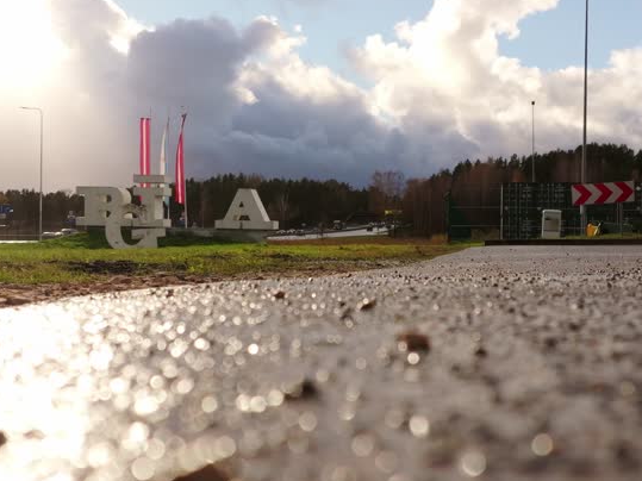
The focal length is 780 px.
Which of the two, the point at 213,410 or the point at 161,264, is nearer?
the point at 213,410

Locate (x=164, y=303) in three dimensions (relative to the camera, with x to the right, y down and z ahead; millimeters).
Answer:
(-907, 364, 4552)

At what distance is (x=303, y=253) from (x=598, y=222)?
889 inches

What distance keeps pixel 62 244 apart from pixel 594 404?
102 ft

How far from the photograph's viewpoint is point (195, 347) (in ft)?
8.68

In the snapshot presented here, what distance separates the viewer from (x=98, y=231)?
33870 millimetres

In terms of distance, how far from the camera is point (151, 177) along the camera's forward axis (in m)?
33.5

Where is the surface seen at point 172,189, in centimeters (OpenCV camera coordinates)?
(-663, -225, 3485)

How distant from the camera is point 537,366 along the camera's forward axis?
189 centimetres

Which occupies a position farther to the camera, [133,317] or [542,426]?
[133,317]

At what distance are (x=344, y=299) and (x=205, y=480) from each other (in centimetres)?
297

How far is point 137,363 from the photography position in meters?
2.39

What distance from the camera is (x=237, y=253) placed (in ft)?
57.1

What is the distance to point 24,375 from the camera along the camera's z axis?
7.48ft

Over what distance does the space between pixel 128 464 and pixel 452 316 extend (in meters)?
1.99

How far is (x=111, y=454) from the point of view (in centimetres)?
140

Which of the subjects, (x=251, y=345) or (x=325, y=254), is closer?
(x=251, y=345)

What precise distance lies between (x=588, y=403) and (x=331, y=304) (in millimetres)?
2448

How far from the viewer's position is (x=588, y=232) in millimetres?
30384

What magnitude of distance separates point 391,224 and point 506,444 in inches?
3026

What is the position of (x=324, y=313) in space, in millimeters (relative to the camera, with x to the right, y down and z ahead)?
(17, 328, 3471)

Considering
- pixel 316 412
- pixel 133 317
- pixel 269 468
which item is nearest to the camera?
pixel 269 468

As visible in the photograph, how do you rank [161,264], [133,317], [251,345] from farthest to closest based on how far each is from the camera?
1. [161,264]
2. [133,317]
3. [251,345]
